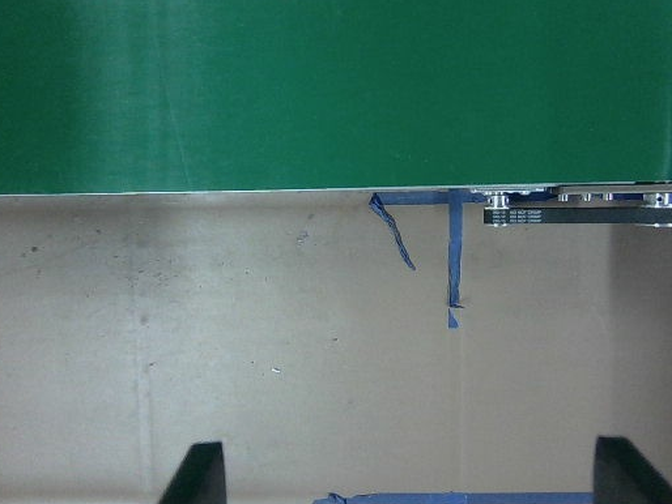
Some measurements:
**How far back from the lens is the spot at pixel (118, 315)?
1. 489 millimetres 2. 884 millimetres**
1

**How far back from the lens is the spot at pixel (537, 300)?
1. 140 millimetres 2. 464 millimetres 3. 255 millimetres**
2

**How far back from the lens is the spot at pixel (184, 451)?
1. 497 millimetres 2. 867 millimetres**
1

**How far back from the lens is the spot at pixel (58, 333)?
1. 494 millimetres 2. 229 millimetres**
1

